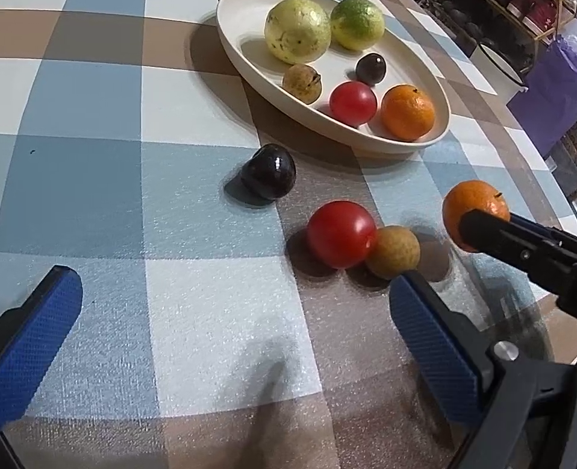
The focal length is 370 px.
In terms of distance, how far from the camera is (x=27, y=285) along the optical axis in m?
0.117

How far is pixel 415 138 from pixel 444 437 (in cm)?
19.1

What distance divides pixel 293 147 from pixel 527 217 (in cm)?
23.8

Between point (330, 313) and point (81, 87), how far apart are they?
0.584 feet

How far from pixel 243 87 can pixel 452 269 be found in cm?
17.6

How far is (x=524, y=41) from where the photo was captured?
4.110 feet

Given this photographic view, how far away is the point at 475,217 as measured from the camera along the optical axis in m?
0.175

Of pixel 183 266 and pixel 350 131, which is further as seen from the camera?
pixel 350 131

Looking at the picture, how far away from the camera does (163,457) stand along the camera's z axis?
0.111 metres

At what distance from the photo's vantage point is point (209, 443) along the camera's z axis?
0.395ft

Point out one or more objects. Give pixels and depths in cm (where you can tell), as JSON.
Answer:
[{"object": "table", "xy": [5, 86], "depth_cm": 15.0}, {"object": "cream oval plate", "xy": [240, 50]}, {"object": "dark plum", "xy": [270, 170], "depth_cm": 16.9}, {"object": "red tomato", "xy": [341, 234], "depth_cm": 16.1}, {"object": "small tan fruit", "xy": [393, 252], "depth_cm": 17.3}]

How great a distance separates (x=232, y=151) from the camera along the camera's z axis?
0.633 feet

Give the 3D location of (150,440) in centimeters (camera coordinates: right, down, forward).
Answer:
(-4.5, 7.7, 11.2)

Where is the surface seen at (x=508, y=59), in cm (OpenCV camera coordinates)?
(98.2, -67.6, 126.3)

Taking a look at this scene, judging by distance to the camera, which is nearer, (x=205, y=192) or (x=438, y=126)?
(x=205, y=192)

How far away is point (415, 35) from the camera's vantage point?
1.377ft

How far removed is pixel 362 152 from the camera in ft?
0.779

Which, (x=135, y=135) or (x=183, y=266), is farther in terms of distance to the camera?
(x=135, y=135)
